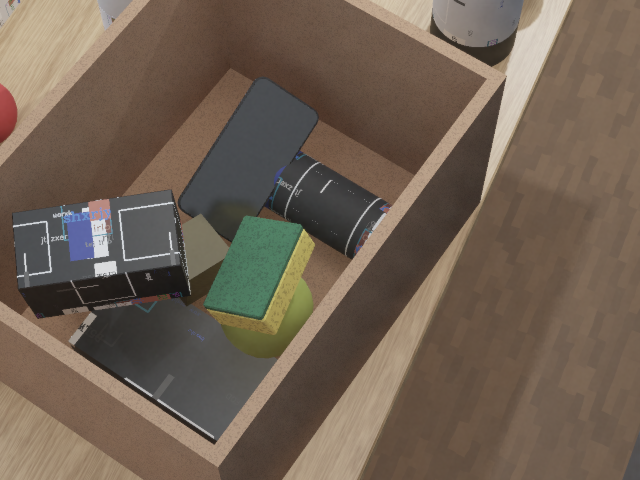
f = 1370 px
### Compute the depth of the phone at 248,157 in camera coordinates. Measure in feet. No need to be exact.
4 feet

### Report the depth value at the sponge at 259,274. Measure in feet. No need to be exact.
4 feet

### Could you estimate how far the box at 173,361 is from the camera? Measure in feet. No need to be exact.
4 feet

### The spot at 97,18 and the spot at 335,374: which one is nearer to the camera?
The spot at 335,374

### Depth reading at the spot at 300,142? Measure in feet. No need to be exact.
4 feet

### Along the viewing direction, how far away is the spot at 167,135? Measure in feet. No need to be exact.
4 feet

